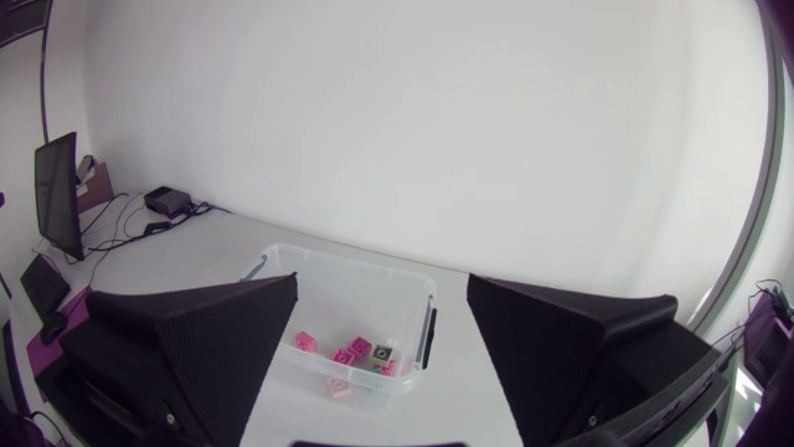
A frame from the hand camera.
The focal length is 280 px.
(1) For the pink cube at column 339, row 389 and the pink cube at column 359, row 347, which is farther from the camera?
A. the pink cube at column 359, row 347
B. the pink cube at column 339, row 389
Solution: A
